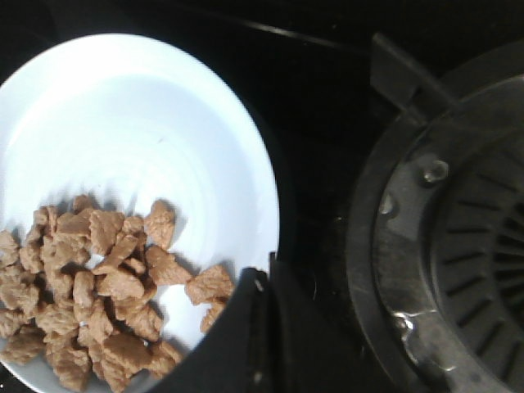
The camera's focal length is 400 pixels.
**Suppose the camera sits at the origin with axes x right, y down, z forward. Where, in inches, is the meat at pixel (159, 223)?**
(-2.0, 0.7, 8.1)

